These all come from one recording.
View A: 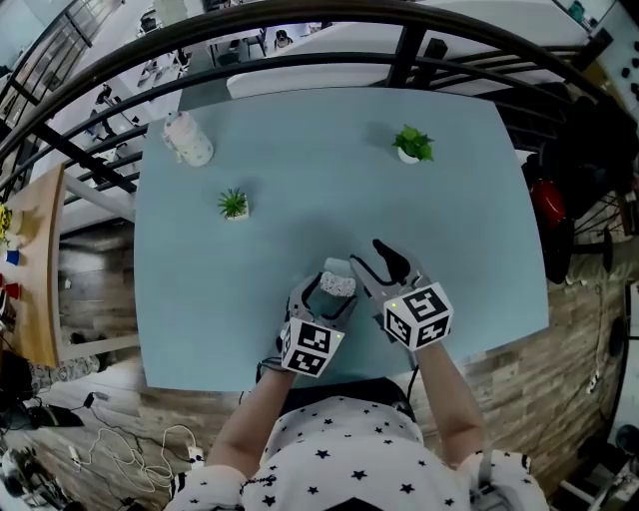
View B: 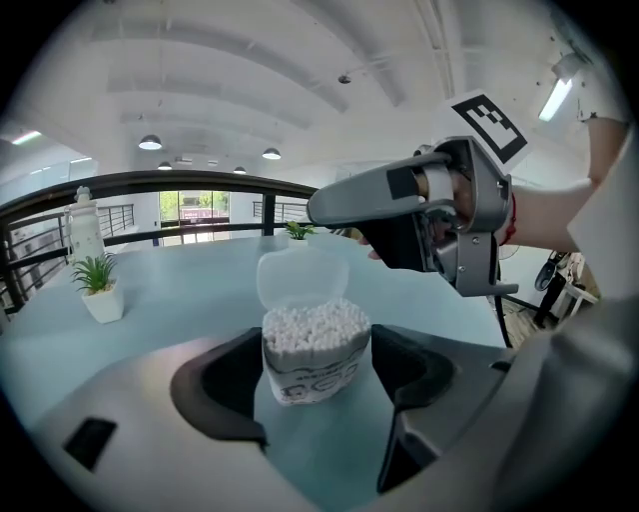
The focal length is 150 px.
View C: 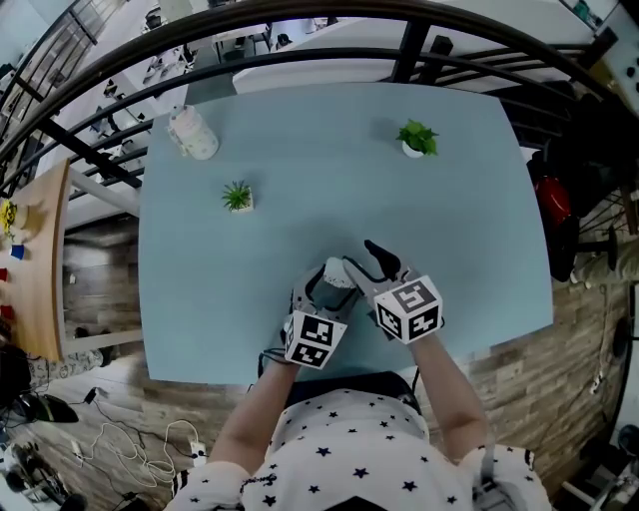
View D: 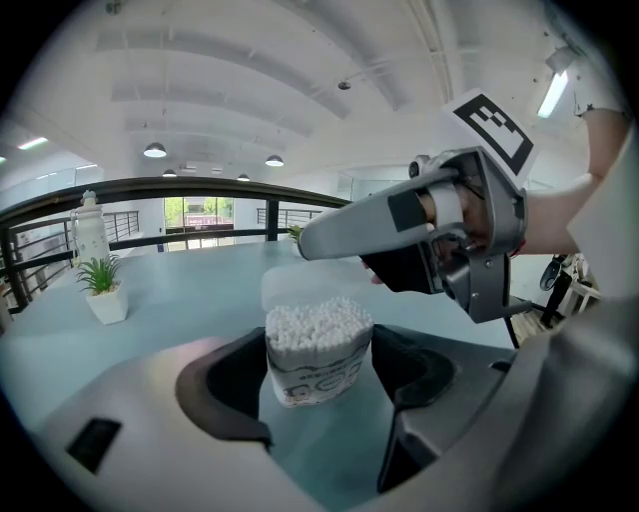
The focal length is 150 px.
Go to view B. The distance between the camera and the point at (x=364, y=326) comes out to 0.1m.
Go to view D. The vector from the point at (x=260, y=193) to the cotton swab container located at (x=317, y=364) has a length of 0.7m.
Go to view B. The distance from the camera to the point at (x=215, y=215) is 4.9m.
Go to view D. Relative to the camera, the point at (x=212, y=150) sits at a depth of 3.7m.
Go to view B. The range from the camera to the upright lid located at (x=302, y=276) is 0.1m.
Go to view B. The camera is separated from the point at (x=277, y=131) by 3.8m.
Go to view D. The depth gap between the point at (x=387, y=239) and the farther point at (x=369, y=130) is 2.9m.
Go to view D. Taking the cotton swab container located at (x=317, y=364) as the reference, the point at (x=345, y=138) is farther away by 3.3m.
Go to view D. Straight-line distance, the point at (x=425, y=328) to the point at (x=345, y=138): 4.6m.
